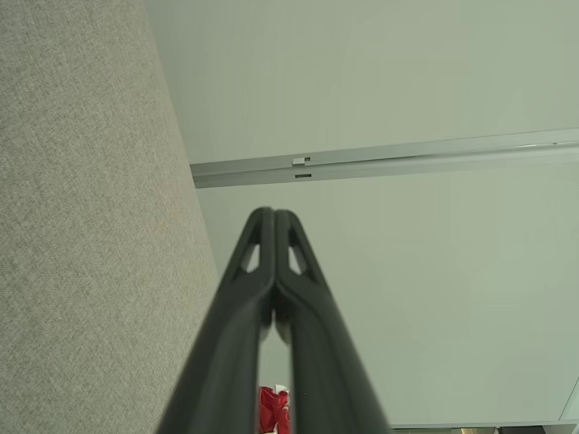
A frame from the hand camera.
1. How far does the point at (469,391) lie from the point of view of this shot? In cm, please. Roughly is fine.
108
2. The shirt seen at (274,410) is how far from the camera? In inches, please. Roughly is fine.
23
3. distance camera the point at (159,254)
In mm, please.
328
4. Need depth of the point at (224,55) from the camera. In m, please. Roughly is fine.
0.66
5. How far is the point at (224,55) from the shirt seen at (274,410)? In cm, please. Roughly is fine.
56
